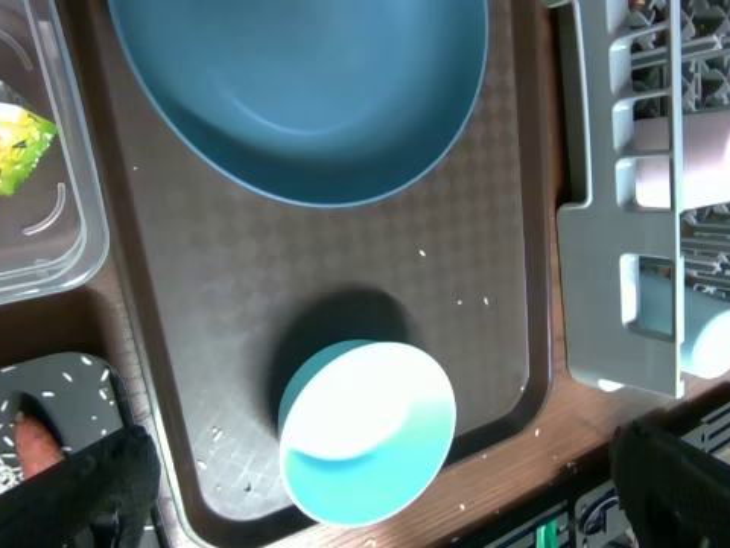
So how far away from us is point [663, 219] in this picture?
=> 33 centimeters
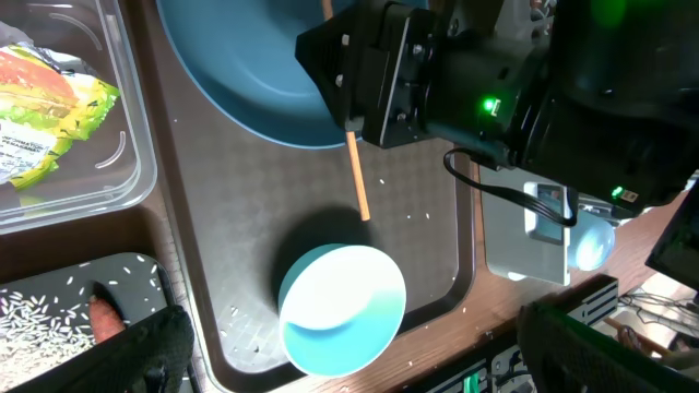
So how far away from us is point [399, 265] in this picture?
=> 38 centimeters
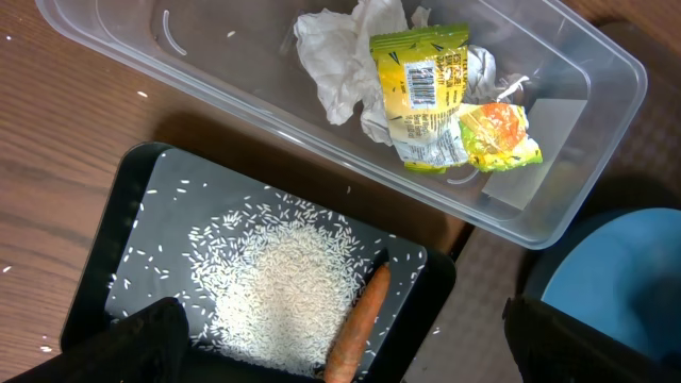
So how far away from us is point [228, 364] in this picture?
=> 32 centimeters
